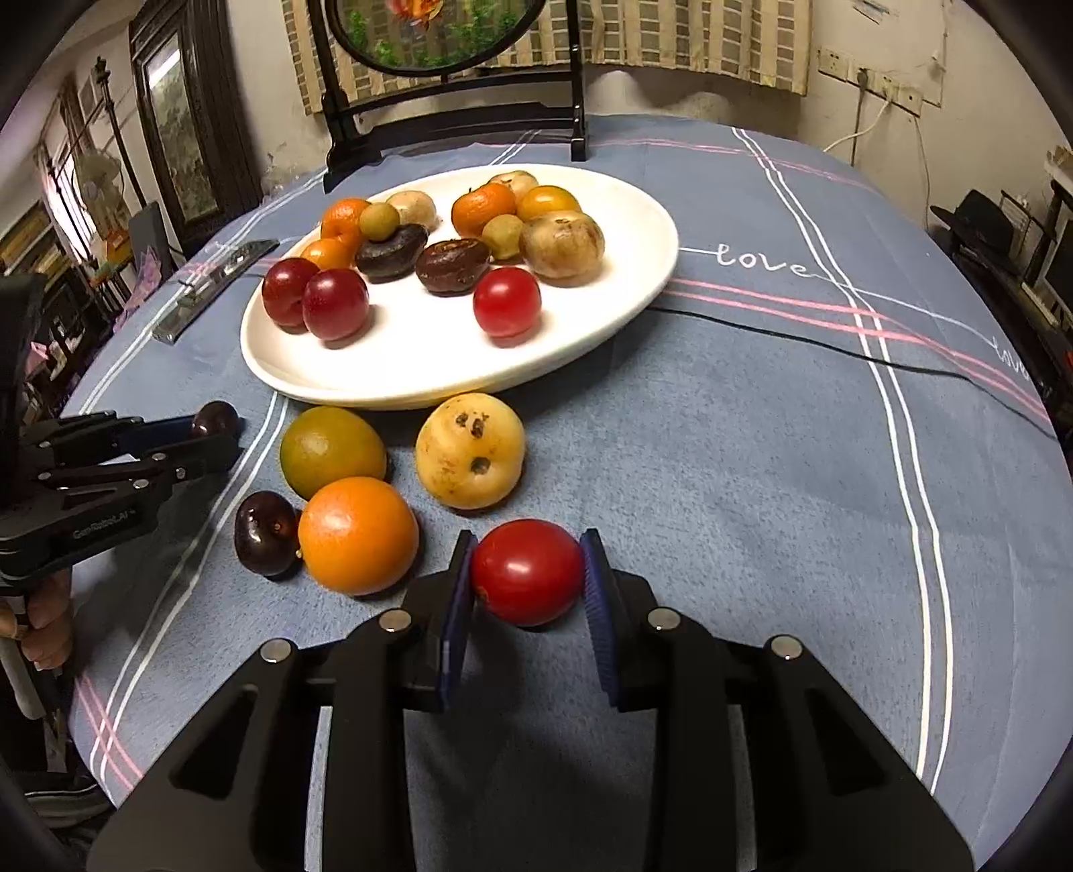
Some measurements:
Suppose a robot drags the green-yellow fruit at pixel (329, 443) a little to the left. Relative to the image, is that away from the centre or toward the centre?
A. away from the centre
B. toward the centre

A

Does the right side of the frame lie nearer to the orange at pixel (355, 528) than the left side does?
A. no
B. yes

A

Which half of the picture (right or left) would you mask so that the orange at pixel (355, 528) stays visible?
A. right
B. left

A

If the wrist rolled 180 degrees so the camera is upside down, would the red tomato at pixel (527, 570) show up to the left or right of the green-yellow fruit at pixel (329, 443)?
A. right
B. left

B

